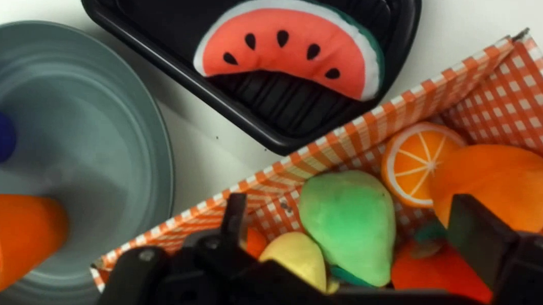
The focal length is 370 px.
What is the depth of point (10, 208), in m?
0.274
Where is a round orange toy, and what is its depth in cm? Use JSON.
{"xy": [419, 147], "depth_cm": 23.2}
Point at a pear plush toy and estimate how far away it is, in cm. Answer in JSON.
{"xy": [346, 202], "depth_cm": 23.0}
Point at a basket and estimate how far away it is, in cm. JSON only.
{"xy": [496, 97], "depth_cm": 20.4}
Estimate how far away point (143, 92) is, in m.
0.282
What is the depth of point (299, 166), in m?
0.209
